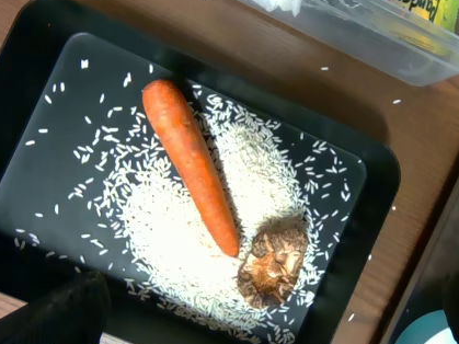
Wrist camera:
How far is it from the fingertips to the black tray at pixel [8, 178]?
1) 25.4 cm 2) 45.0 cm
1

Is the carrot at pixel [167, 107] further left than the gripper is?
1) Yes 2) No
1

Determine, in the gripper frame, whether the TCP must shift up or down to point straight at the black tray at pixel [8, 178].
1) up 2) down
2

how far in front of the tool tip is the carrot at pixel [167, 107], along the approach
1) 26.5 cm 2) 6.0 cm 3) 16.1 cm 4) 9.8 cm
3

